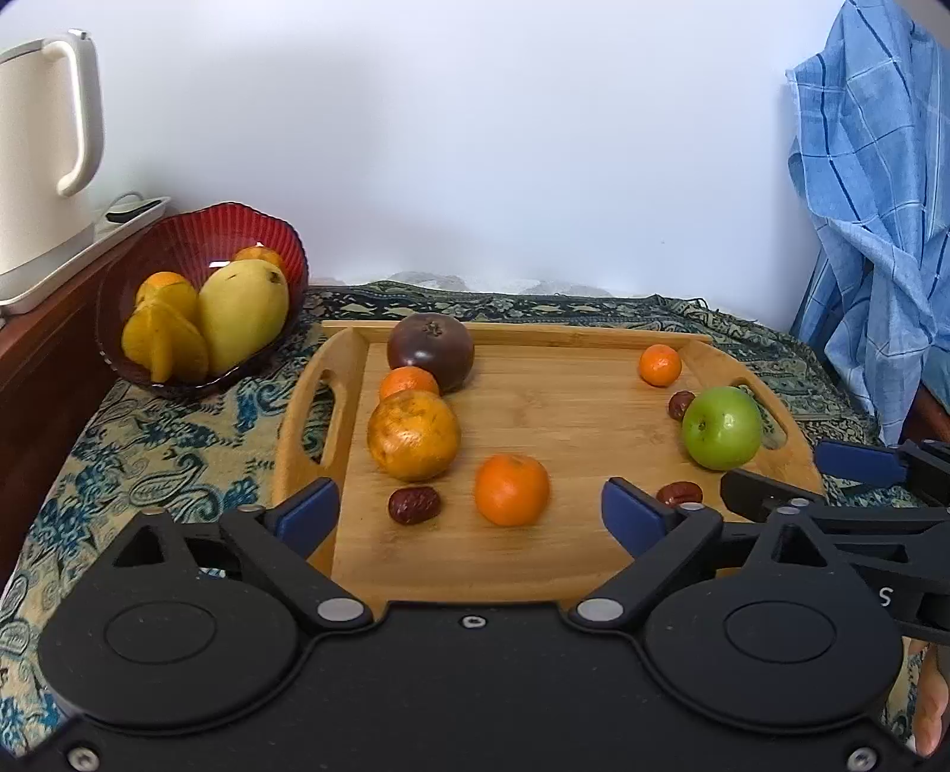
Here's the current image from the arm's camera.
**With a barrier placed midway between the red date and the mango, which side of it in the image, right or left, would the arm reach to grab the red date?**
right

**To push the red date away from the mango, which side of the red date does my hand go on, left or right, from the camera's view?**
left

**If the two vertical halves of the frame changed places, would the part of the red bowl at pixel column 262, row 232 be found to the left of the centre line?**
no

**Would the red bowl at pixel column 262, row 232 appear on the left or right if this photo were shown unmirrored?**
left

